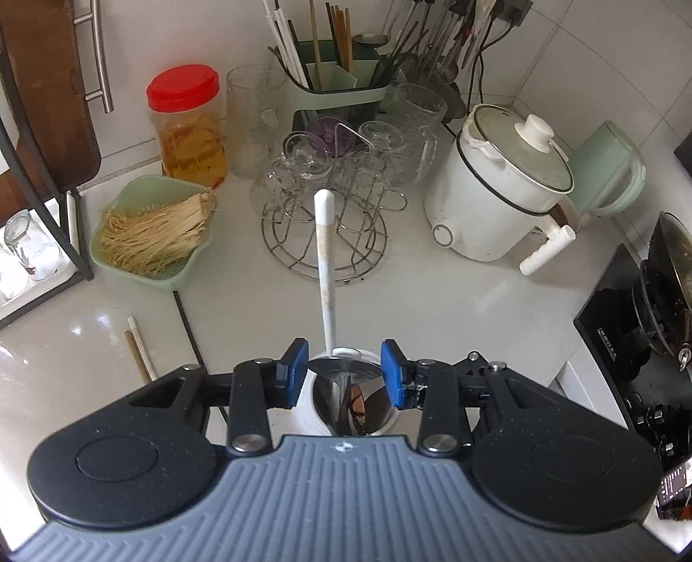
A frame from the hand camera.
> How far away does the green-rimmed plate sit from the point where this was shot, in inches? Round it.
Not in the image.
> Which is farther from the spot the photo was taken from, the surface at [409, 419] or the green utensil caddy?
green utensil caddy
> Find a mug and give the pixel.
[312, 410]
